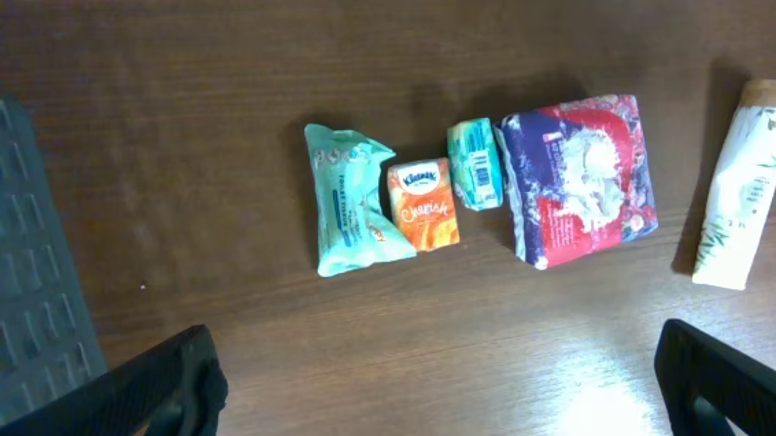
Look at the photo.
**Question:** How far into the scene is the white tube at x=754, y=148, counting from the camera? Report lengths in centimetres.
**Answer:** 43.6 centimetres from the camera.

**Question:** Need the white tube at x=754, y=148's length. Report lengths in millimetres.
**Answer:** About 210 millimetres, I think.

